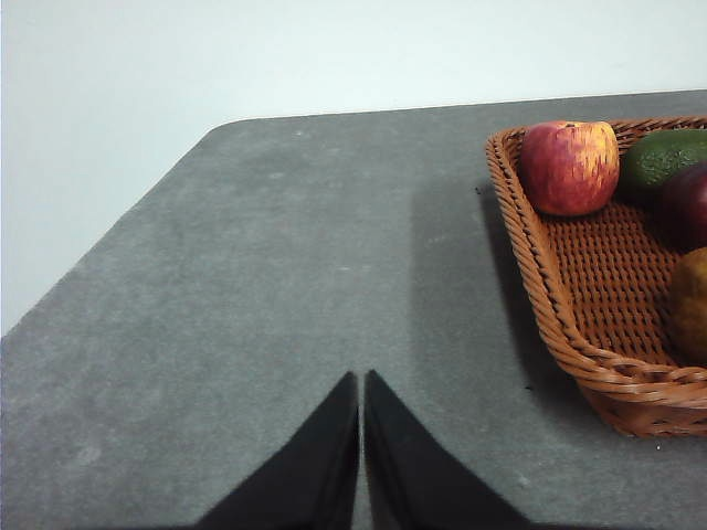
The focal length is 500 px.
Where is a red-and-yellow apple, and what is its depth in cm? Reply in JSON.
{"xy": [568, 157], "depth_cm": 35.3}
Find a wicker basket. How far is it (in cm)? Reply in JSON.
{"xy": [594, 271], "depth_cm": 33.1}
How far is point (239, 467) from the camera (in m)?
0.242
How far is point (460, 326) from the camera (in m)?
0.313
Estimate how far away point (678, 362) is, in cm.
25.7
